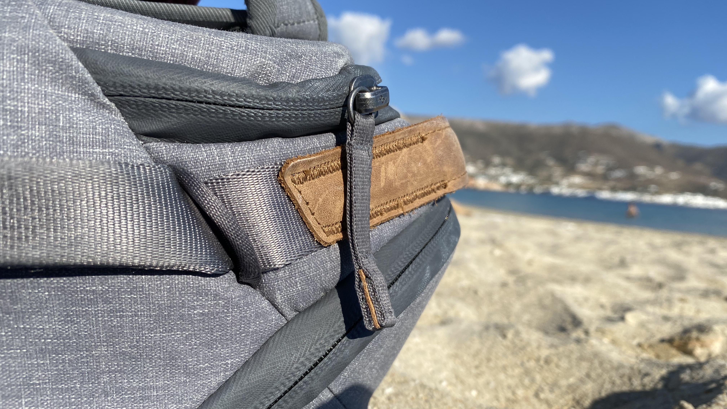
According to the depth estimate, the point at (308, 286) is 15.0 centimeters from the camera.
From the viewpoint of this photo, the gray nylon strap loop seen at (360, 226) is 14.6 centimeters away.
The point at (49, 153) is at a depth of 11.1 centimeters.
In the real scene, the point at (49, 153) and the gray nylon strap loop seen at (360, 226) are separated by 7.6 centimeters, point to point.
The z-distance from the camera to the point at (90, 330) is 12.5 centimeters.
